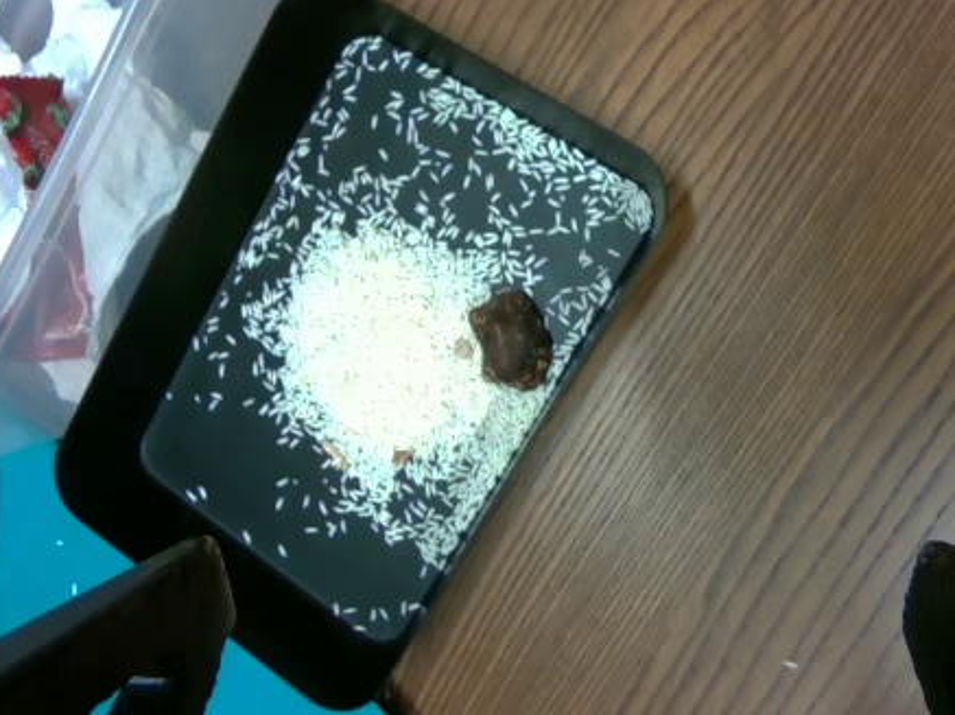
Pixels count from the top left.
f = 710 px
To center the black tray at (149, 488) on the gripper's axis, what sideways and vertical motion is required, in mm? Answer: Left 212 mm / down 156 mm.
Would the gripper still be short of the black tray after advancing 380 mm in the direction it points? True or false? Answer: False.
